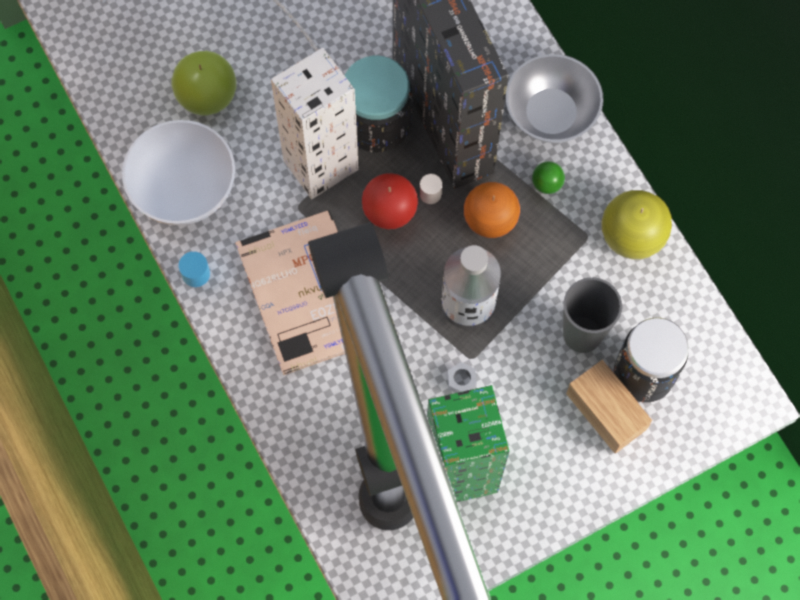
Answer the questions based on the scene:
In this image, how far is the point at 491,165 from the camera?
1949 mm

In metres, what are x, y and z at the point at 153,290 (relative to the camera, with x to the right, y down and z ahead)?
(-0.423, -0.016, 2.771)

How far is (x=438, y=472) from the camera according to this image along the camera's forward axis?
4.515ft

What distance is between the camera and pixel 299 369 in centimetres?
189.1

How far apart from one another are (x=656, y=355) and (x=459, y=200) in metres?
0.33

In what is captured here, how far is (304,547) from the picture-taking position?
2.63m

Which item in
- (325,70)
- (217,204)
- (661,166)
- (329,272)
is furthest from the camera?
(661,166)

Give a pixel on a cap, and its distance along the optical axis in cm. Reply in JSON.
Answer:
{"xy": [430, 189], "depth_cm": 193.6}

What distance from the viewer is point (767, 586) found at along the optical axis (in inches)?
102.68

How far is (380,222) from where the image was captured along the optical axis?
1.91 meters

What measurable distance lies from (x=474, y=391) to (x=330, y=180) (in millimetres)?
395

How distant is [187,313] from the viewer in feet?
6.28

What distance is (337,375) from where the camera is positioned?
6.202ft

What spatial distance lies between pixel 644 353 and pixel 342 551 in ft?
1.33

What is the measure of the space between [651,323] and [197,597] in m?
1.10

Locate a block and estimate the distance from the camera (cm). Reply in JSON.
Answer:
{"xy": [608, 406], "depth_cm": 183.5}

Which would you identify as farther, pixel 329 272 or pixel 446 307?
pixel 446 307

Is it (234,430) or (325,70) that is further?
(234,430)

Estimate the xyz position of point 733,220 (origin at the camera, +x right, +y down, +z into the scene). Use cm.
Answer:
(50.2, -12.0, 243.1)
